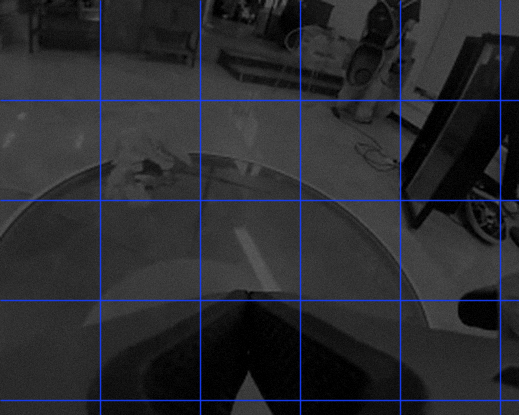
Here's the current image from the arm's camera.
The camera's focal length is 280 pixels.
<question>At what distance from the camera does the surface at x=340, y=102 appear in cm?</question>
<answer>about 271 cm</answer>
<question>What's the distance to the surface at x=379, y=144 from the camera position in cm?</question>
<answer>about 231 cm</answer>
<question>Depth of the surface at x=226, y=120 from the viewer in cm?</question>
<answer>about 178 cm</answer>
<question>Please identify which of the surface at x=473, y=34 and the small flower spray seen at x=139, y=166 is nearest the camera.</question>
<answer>the small flower spray seen at x=139, y=166</answer>
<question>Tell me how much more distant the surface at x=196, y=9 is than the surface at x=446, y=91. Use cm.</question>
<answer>about 64 cm</answer>
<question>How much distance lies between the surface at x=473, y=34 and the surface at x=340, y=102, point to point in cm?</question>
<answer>about 179 cm</answer>
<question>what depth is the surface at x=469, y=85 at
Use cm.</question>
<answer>about 116 cm</answer>
